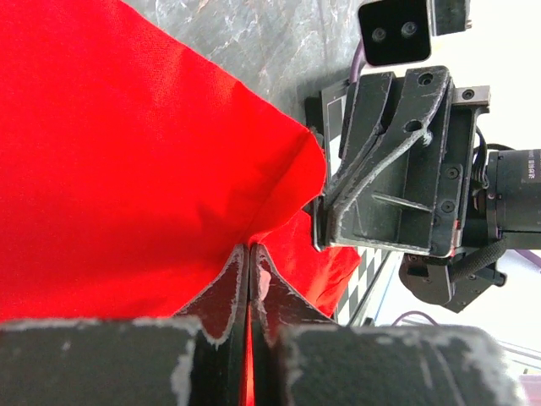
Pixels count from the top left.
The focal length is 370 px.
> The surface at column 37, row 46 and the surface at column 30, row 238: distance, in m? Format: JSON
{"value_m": 0.070}
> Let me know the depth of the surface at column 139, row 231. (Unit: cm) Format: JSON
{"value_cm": 16.6}
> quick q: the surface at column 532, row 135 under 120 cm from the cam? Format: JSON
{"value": true}
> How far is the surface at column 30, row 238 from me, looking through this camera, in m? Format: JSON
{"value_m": 0.135}
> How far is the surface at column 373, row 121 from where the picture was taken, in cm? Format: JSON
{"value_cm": 19.9}
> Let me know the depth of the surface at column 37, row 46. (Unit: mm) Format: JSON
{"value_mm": 127}
